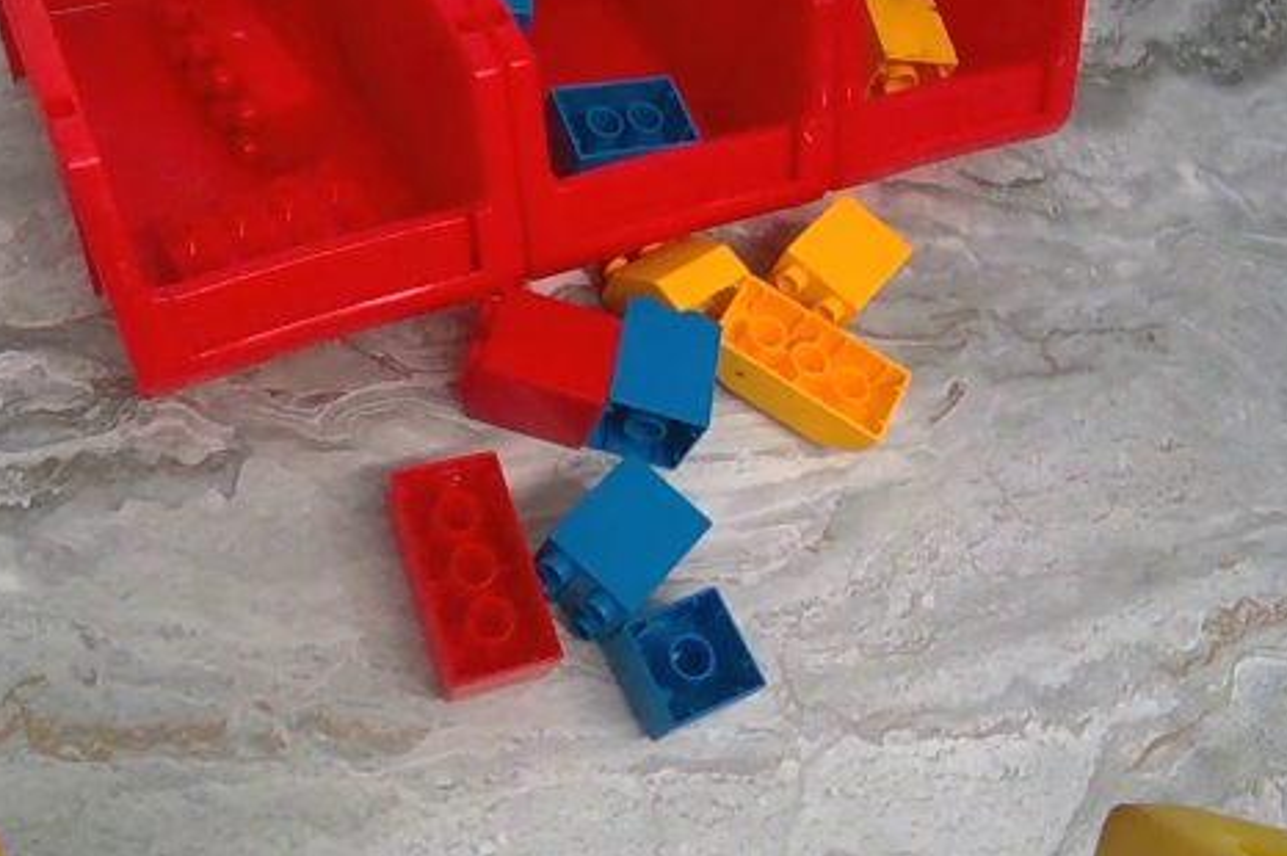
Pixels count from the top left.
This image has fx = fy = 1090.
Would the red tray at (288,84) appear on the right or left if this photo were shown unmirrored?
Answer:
Left.
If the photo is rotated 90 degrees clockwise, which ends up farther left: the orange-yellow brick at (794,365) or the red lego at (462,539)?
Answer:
The red lego.
